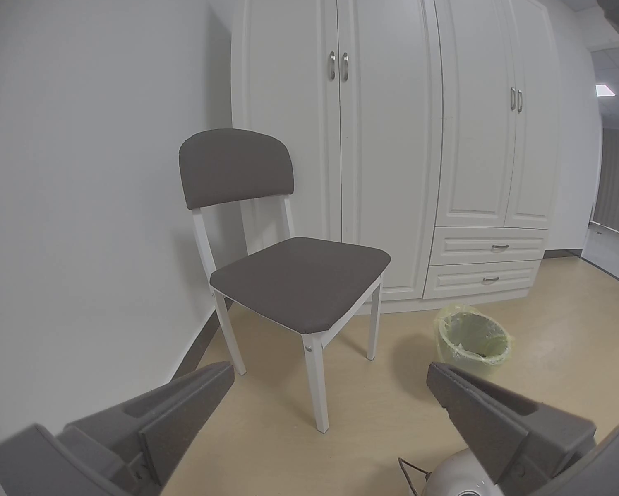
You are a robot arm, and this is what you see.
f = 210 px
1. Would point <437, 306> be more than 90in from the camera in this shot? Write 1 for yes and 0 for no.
0
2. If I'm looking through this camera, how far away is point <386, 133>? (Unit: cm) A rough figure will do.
71
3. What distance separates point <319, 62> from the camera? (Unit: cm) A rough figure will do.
63
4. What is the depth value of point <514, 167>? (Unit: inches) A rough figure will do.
27
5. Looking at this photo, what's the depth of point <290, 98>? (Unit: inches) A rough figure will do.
27
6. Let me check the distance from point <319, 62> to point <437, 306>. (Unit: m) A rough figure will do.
1.20
